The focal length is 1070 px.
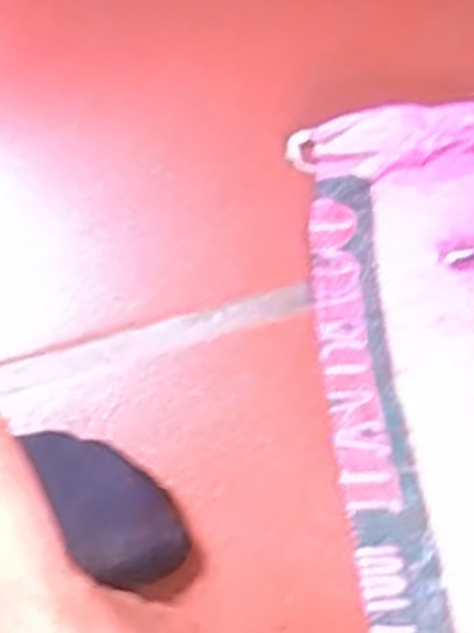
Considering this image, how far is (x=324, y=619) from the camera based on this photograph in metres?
0.48

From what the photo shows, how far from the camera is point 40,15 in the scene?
2.275 feet

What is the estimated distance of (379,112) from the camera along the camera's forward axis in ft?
1.86

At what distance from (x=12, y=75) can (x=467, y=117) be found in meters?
0.31

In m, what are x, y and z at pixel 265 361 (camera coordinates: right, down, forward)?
(0.015, 0.023, 0.540)

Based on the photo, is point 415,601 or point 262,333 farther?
point 262,333

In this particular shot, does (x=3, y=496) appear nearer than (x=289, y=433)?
Yes

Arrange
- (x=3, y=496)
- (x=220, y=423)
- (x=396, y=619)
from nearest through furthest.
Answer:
1. (x=3, y=496)
2. (x=396, y=619)
3. (x=220, y=423)

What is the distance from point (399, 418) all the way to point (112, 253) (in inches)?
11.09

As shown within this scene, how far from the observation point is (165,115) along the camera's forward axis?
27.11 inches

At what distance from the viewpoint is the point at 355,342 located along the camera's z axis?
540mm

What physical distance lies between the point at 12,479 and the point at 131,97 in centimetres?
40.0

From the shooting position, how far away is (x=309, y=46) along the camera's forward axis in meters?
0.65

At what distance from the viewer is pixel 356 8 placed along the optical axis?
65.4 centimetres

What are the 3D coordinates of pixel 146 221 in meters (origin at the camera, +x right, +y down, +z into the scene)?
(-0.059, -0.063, 0.717)

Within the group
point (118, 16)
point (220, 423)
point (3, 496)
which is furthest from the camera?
point (118, 16)

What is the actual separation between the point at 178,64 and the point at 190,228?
0.10 m

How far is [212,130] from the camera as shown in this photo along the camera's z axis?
2.224ft

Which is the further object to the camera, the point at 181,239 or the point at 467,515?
the point at 181,239

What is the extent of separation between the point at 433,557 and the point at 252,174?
287 millimetres

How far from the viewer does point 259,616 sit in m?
0.48

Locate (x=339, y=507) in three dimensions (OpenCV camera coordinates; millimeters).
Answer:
(49, 91, 505)

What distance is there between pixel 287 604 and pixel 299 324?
0.14 metres
